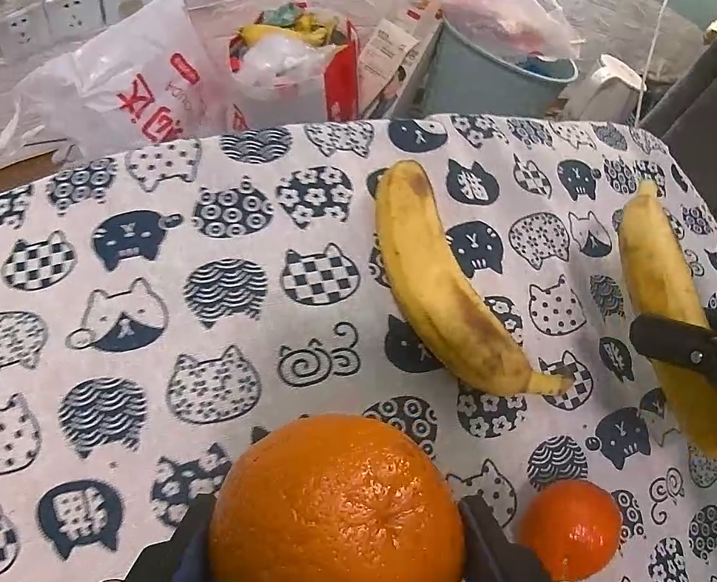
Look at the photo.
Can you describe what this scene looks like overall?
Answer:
Several pieces of fruit are on a pale cloth printed with dark blue cat designs, and black gripper parts show at the edges of the view. Behind the cloth there are plastic bags, a bucket and other household clutter.
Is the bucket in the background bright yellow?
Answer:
No, the bucket is a grayish blue.
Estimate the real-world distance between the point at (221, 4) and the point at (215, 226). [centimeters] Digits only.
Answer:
57.5
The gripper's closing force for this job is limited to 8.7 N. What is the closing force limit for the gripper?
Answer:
8.7 N
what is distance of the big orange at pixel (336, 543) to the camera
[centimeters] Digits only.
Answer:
7.6
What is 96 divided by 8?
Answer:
It is 12.
